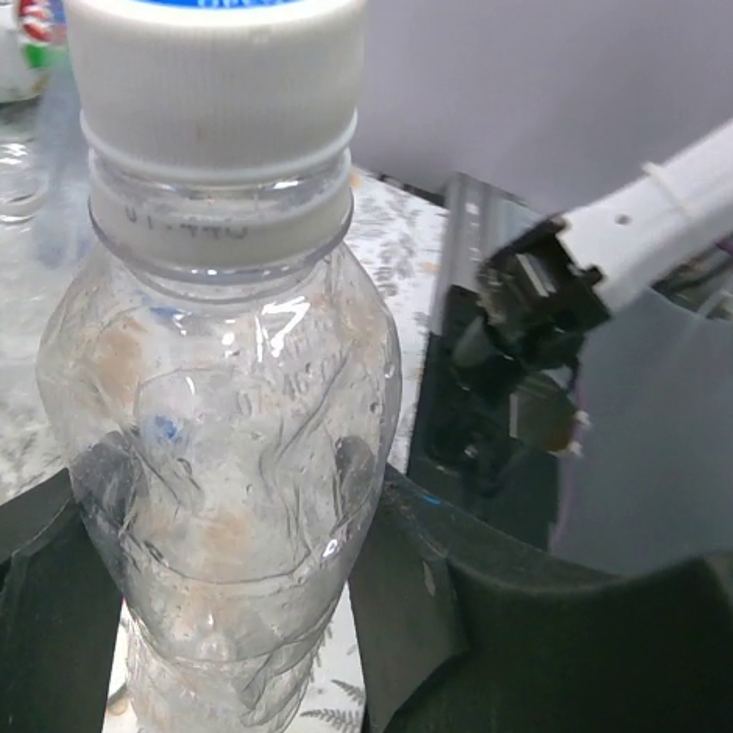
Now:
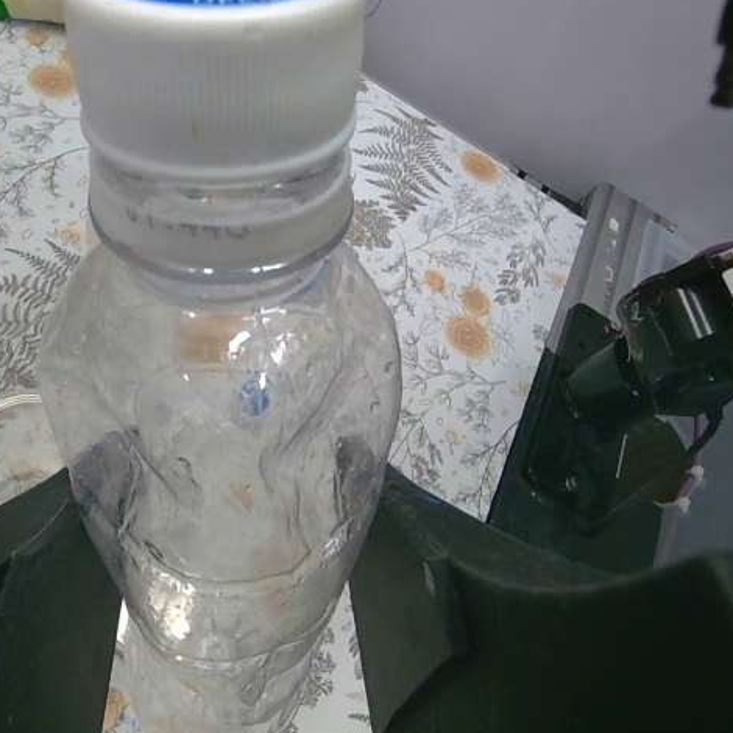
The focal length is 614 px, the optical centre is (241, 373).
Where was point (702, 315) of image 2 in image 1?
[544, 275]
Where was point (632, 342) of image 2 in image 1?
[493, 306]
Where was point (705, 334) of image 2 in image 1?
[549, 291]
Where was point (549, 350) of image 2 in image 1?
[433, 332]
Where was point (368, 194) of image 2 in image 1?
hidden
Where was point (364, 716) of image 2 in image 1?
[322, 713]
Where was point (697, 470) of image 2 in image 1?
[581, 414]
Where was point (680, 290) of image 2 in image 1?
[520, 256]
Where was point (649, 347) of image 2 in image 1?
[510, 308]
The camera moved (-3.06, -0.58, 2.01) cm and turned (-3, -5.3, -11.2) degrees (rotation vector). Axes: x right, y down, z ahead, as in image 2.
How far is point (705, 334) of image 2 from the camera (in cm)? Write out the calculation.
Match in image 1: (549, 291)
Lens distortion: too large to triangulate
Depth by eye ~ 37.2 cm
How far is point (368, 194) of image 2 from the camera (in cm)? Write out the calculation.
Match in image 1: hidden, so can't triangulate
Depth by eye ~ 54.7 cm
